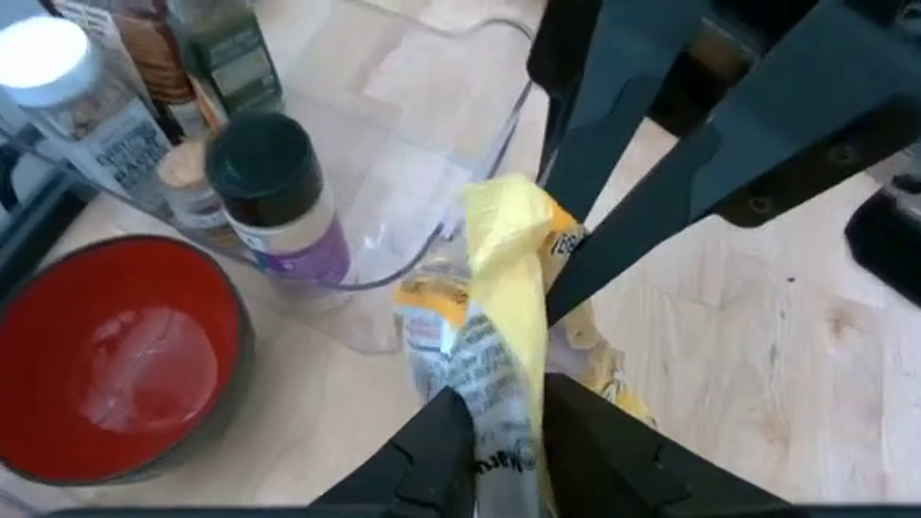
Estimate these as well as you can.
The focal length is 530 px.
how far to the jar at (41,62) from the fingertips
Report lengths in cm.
26.9
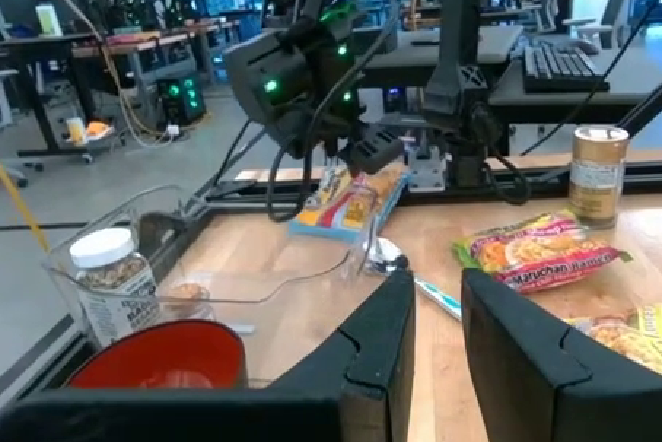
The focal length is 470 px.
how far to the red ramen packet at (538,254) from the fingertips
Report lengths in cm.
36.2
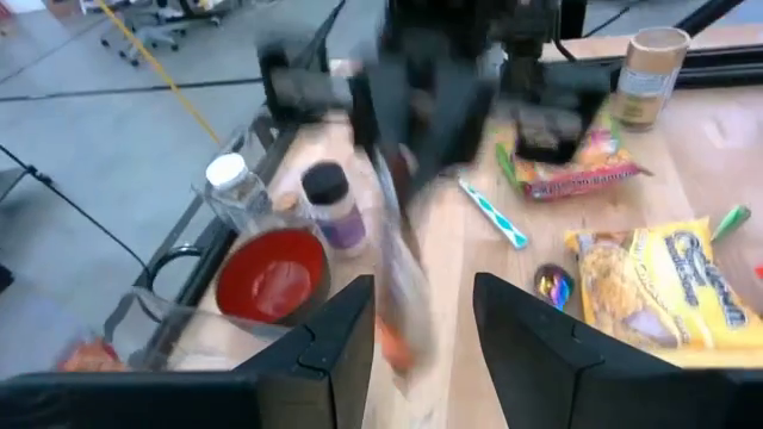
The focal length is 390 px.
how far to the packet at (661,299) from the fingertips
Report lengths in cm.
28.8
